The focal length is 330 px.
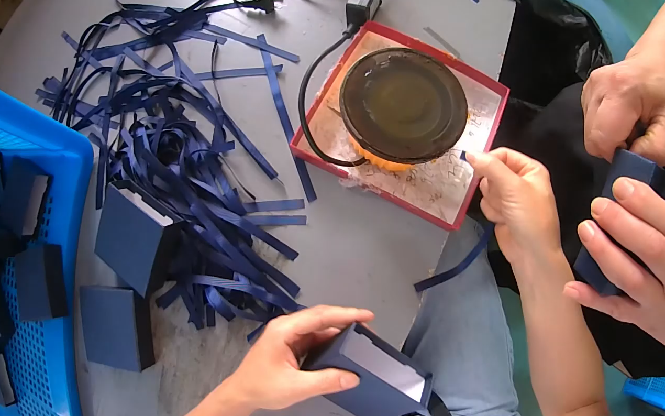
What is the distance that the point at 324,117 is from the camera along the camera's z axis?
351 millimetres

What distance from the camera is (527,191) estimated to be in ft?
0.741

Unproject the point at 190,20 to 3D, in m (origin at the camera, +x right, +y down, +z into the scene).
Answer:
(-0.209, -0.275, 0.381)

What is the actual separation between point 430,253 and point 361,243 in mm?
75

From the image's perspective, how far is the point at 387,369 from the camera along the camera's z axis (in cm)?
24.2

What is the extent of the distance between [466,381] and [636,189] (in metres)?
0.353

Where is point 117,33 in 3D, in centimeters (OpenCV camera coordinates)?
(-35.4, -29.3, 38.6)

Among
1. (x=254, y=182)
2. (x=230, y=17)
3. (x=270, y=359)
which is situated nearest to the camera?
(x=270, y=359)

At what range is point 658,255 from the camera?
106 millimetres

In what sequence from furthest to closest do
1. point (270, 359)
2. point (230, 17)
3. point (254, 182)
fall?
point (230, 17), point (254, 182), point (270, 359)

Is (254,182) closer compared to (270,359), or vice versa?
(270,359)

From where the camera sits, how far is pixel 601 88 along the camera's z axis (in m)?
0.150

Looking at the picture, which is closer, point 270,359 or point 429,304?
point 270,359

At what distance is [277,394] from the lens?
8.85 inches

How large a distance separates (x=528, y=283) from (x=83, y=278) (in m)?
0.514

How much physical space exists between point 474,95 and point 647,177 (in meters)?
0.266

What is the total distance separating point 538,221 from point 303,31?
13.77 inches

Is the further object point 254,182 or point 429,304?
point 429,304

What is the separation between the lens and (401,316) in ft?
1.059

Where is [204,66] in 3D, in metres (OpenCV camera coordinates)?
(-0.166, -0.183, 0.366)

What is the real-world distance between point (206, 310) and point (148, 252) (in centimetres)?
8.9

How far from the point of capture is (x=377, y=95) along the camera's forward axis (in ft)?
0.902

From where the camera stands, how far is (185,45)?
38.0cm
